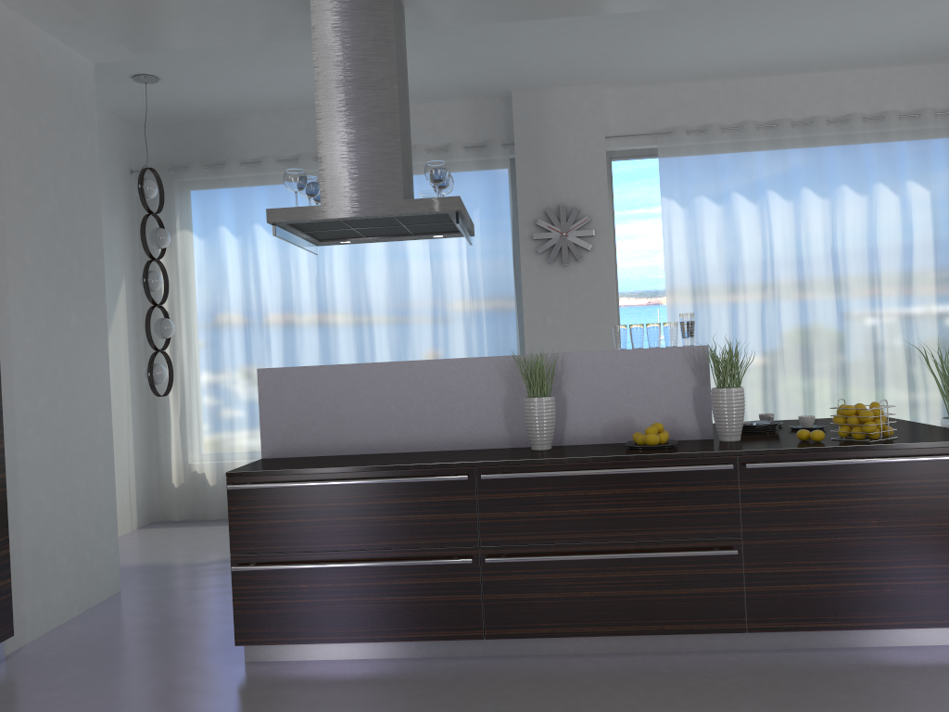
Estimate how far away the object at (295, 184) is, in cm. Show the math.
Endpoints: (294, 168), (294, 197)
Real size ≈ 15.5 cm
Apparent size = 197 - 168 = 29 px
Focal length ≈ 820 px
Depth = focal length * real size / apparent size = 820 * 15.5 / 29 = 438.3 cm
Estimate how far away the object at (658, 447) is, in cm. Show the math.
Endpoints: (626, 446), (677, 444)
Real size ≈ 23.2 cm
Apparent size = sqrt((677 - 626)^2 + (446 - 444)^2) = 51 px
Depth = focal length * real size / apparent size = 820 * 23.2 / 51 = 373.0 cm
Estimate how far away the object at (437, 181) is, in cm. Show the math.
Endpoints: (426, 162), (442, 195)
Real size ≈ 19.3 cm
Apparent size = sqrt((442 - 426)^2 + (195 - 162)^2) = 37 px
Depth = focal length * real size / apparent size = 820 * 19.3 / 37 = 427.7 cm
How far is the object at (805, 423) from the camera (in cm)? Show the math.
Endpoints: (789, 427), (824, 426)
Real size ≈ 17.6 cm
Apparent size = sqrt((824 - 789)^2 + (427 - 426)^2) = 35 px
Depth = focal length * real size / apparent size = 820 * 17.6 / 35 = 412.3 cm
